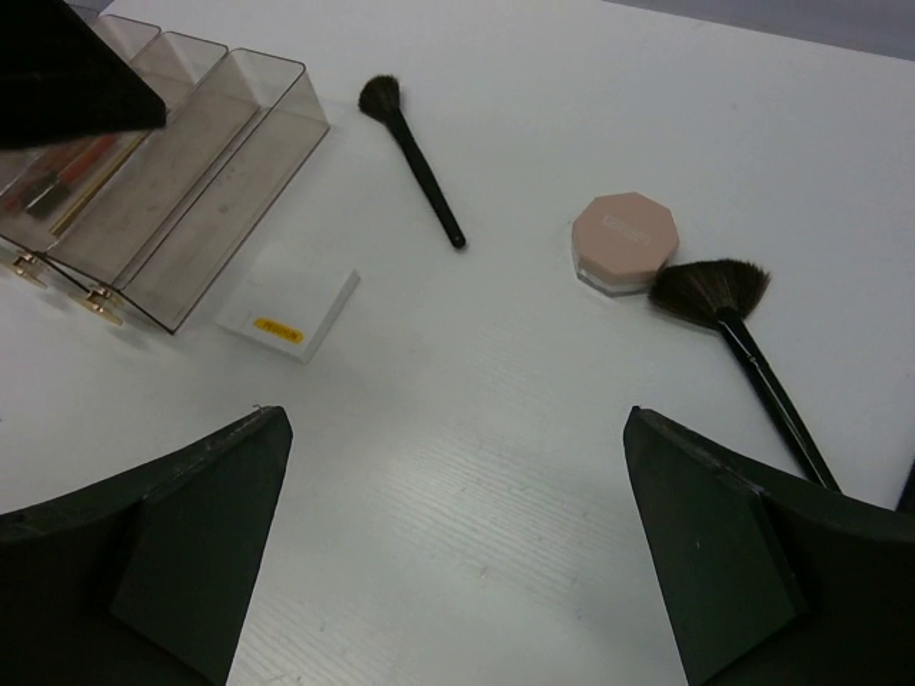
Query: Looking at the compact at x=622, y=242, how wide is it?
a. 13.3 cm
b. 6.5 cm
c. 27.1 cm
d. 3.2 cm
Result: b. 6.5 cm
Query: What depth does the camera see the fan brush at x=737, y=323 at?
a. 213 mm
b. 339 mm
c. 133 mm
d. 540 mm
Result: b. 339 mm
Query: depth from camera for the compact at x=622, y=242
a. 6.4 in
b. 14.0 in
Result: b. 14.0 in
